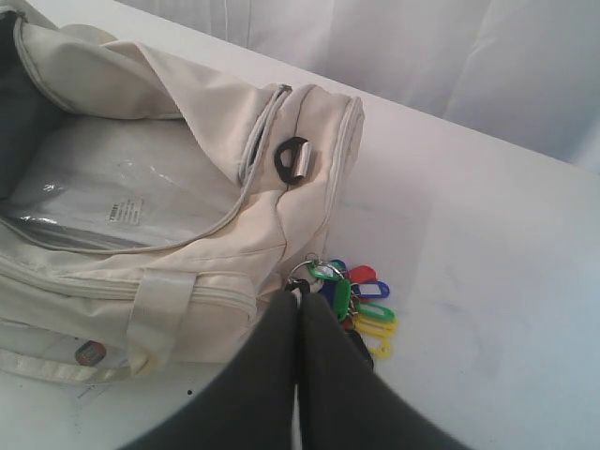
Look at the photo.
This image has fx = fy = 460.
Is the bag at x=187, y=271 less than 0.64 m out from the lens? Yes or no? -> yes
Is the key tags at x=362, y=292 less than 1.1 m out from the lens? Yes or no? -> yes
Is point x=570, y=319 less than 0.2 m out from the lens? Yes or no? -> no
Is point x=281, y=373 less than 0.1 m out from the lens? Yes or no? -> yes
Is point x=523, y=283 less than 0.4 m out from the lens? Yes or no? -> no
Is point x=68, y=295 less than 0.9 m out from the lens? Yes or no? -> yes
